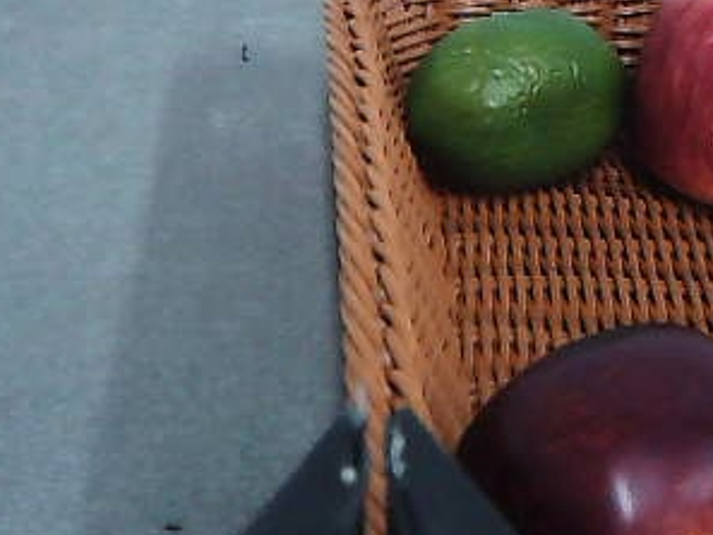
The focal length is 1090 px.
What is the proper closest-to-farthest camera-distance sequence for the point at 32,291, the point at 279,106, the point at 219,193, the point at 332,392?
the point at 332,392
the point at 32,291
the point at 219,193
the point at 279,106

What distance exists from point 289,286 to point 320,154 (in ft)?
0.263

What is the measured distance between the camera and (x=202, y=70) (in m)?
0.448

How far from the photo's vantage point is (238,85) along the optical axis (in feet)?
1.445

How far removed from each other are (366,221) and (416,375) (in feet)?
0.171

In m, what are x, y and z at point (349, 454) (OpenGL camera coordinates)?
(-0.001, -0.019, -0.115)

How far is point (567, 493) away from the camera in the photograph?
0.198 metres

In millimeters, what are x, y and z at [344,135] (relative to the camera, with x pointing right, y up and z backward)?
(-3, 35, -288)

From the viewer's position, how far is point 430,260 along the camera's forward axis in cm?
30.2

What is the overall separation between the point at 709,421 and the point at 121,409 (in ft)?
0.514

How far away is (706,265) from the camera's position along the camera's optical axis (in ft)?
1.121

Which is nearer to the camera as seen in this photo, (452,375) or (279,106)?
(452,375)

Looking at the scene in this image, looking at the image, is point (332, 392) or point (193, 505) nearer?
point (193, 505)

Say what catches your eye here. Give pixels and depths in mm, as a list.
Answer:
- green fruit [517, 101]: 330 mm
- dark red fruit [656, 476]: 194 mm

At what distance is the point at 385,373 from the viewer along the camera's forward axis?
21.5 cm

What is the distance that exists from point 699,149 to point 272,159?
151 millimetres

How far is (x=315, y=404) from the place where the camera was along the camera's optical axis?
298 mm

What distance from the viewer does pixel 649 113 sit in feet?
1.143
